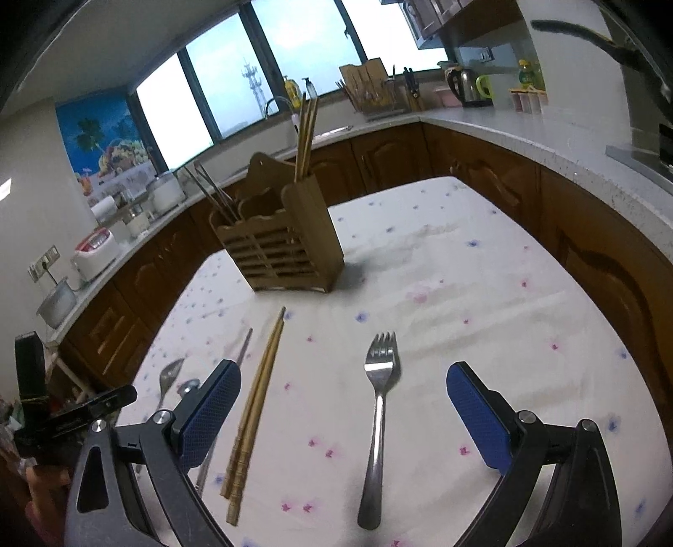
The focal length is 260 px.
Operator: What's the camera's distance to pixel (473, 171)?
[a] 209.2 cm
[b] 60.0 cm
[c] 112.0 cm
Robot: b
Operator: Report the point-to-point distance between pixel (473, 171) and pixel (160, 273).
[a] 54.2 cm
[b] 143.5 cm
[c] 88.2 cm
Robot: b
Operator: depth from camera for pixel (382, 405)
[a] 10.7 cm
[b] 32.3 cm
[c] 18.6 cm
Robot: c
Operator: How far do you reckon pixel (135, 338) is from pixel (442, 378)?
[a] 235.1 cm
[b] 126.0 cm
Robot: b
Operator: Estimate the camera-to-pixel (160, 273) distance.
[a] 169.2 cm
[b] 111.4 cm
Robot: b
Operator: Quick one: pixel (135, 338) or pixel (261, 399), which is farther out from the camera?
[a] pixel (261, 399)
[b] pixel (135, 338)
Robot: b
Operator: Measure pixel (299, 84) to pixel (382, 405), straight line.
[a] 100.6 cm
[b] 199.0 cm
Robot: b
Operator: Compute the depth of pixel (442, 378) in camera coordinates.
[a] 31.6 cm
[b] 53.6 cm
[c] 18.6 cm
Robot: c
